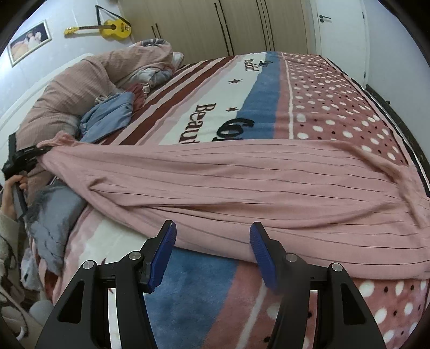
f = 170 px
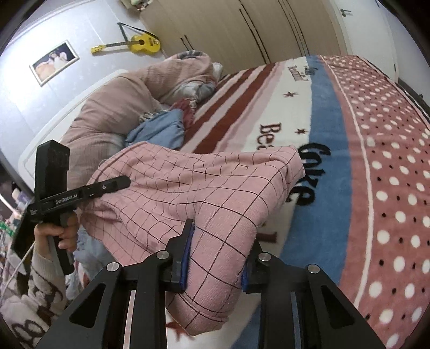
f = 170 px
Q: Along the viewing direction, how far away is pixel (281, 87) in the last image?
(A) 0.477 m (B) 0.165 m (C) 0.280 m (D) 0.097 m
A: A
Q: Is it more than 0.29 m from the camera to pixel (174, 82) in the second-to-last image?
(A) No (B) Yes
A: B
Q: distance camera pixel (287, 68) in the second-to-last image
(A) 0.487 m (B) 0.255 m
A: A
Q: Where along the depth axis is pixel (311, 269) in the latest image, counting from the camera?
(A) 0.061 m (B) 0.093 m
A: A
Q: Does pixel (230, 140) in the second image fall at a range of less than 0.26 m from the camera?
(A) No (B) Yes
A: A
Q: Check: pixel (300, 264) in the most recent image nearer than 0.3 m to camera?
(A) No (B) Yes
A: B
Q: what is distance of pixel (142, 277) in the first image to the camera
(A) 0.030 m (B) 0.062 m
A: B
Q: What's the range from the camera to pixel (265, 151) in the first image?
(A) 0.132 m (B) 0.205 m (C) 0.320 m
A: B
